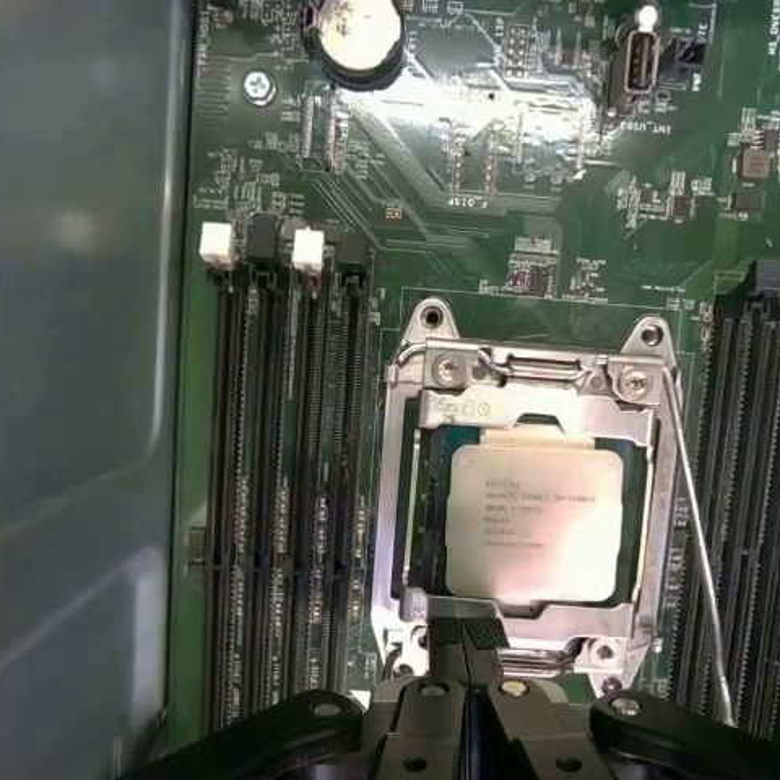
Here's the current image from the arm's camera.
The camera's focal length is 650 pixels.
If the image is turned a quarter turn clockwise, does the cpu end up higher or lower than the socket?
lower

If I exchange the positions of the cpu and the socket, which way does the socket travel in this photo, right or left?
right

